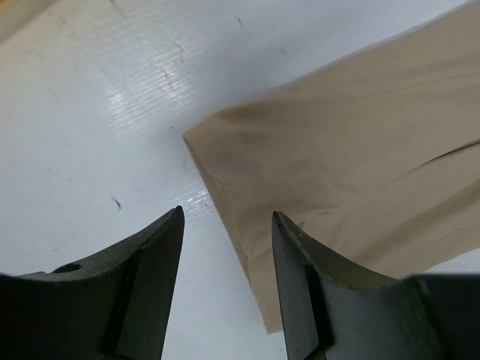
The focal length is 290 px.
[request] Would lining up on the tan cloth at x=364, y=150 mean heading right? True or false?
[reply] true
[request] Still short of the tan cloth at x=364, y=150 after the jaws advance 7 centimetres straight ahead? True or false?
[reply] true
